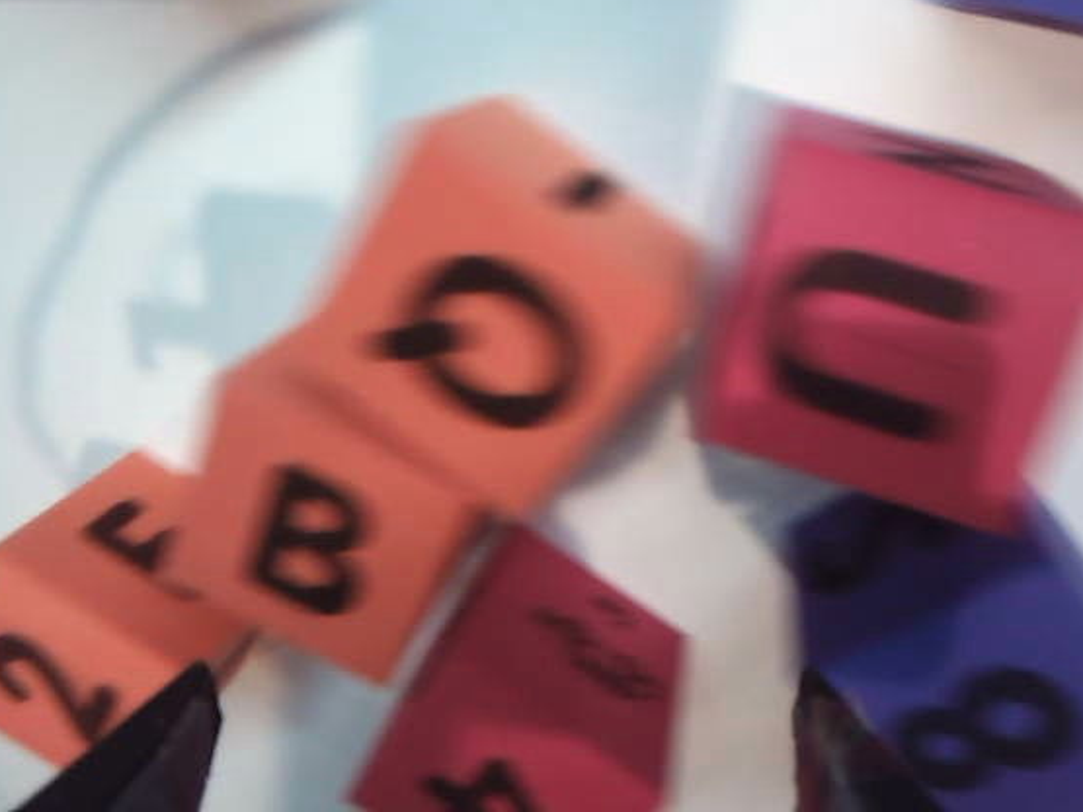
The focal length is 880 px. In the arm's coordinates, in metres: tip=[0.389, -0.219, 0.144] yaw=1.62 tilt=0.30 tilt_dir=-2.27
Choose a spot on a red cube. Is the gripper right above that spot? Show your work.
Red cube: at (904, 334)
Going straight down, the gripper lands at: (653, 378)
Offset right in the image: about 0.043 m
Offset up in the image: about 0.028 m
Image right, in the arm's axes = (cos(yaw), sin(yaw)) = (cos(1.62), sin(1.62)) = (-0.049, 0.999)
Image up, in the arm's axes = (-sin(yaw), cos(yaw)) = (-0.999, -0.049)
Move = offset right * image right + offset up * image up = 0.043 * (-0.049, 0.999) + 0.028 * (-0.999, -0.049) = (-0.030, 0.042) m
Target = tip + move = (0.389, -0.219) + (-0.030, 0.042) = (0.359, -0.177) m
Distance to move = sqrt((-0.030)^2 + 0.042^2) = 0.052 m
Lined up (within 0.02 m)? 0.052 >= 0.02, so no
